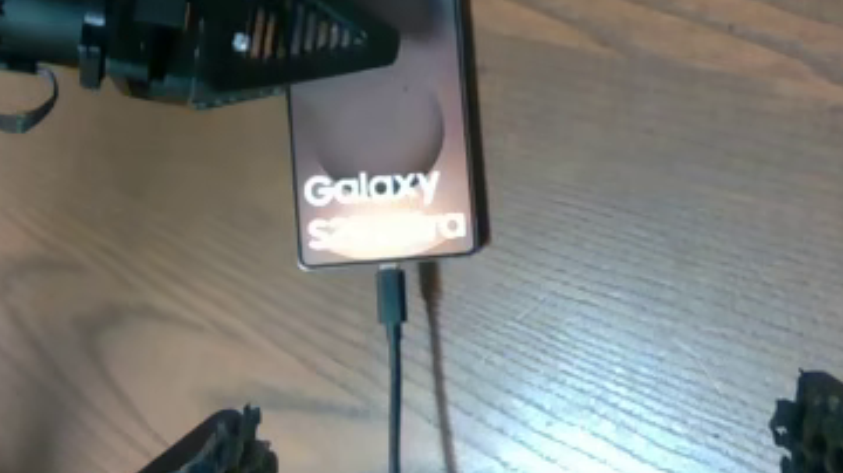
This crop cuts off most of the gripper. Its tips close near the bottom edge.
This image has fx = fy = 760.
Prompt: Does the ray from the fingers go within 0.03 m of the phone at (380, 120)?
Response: No

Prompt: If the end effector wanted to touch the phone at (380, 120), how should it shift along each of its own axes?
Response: 0.052 m to the left; 0.043 m down; 0.237 m forward

